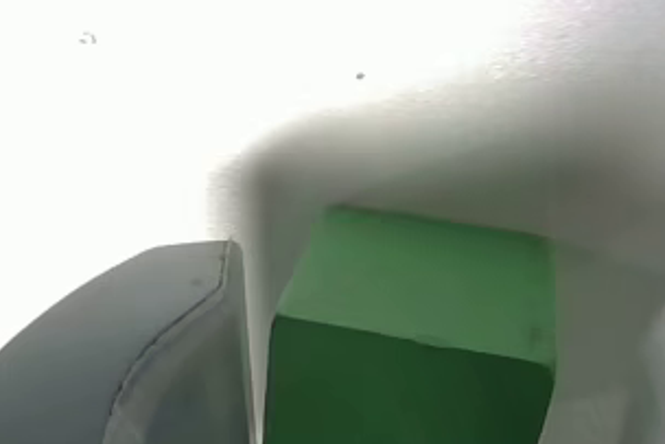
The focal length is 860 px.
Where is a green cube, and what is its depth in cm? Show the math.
Pixel: (412, 333)
Edge pixels: (269, 361), (548, 404)
Size in the image = sqrt((548 - 269)^2 + (404 - 361)^2) = 282 px
Physical size: about 3.9 cm
Distance = focal length * physical size / size in the image = 860 * 3.9 / 282 = 11.9 cm
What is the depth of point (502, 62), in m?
0.132
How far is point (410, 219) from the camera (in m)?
0.148
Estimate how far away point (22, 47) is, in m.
0.153
